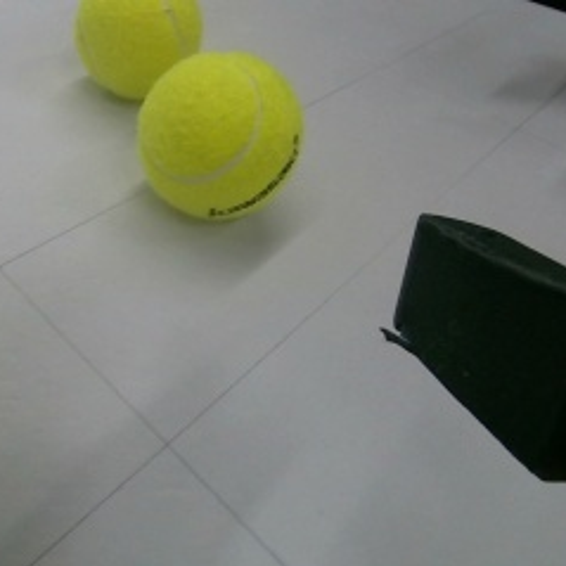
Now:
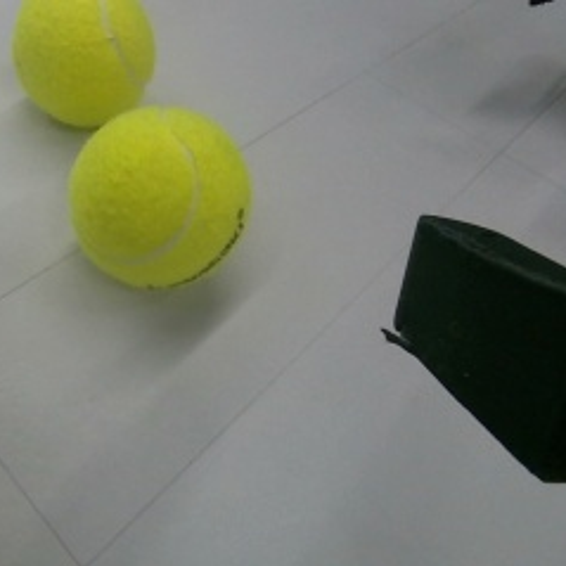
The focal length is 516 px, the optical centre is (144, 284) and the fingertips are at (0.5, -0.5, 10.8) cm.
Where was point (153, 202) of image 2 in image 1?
[223, 120]
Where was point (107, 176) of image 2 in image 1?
[180, 101]
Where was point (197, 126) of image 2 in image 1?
[257, 61]
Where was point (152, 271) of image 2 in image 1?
[217, 189]
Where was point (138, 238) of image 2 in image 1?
[207, 154]
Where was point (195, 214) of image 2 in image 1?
[259, 132]
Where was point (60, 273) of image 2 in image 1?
[123, 211]
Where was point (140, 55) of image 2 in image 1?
[191, 28]
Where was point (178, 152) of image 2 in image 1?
[243, 79]
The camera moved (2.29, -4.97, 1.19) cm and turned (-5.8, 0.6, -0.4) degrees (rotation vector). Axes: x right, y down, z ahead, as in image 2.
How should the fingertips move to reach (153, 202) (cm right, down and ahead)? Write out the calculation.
Same point in image 1: (223, 120)
Lens distortion: small
Without the rotation = (223, 120) rotated by (5.8, -0.6, 0.4) degrees = (222, 61)
Disparity in y = 61 - 202 = -141 px
Pixels from centre = 61 - 284 = -223 px
Depth = (focal length · move down - pixels from centre · move ahead) / disparity = (516 · (-4.97) - (-223) · 1.19) / (-141) = (-2564.52 - (-265.37)) / (-141) = -2299.15 / (-141) = 16.3 cm
Right of the camera = (x - centre x) · depth / focal length = (153 - 144) · 16.3 / 516 = 0.3 cm
Down from the camera = (y - centre y) · depth / focal length = (202 - 284) · 16.3 / 516 = -2.6 cm
Offset = (right, down, depth) - fingertips = (0.3, -2.6, 16.3) - (0.5, -0.5, 10.8) = (-0.2, -2.1, 5.5) cm
Between the fingers? no
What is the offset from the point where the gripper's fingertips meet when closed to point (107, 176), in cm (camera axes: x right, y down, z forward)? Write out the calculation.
Same point in image 1: (180, 101)
Lens distortion: small
Without the rotation = (180, 101) rotated by (5.8, -0.6, 0.4) degrees = (178, 40)
Disparity in y = 40 - 176 = -136 px
Pixels from centre = 40 - 284 = -244 px
Depth = (focal length · move down - pixels from centre · move ahead) / disparity = (516 · (-4.97) - (-244) · 1.19) / (-136) = (-2564.52 - (-290.36)) / (-136) = -2274.16 / (-136) = 16.7 cm
Right of the camera = (x - centre x) · depth / focal length = (107 - 144) · 16.7 / 516 = -1.2 cm
Down from the camera = (y - centre y) · depth / focal length = (176 - 284) · 16.7 / 516 = -3.5 cm
Offset = (right, down, depth) - fingertips = (-1.2, -3.5, 16.7) - (0.5, -0.5, 10.8) = (-1.7, -3.0, 5.9) cm
Between the fingers? no
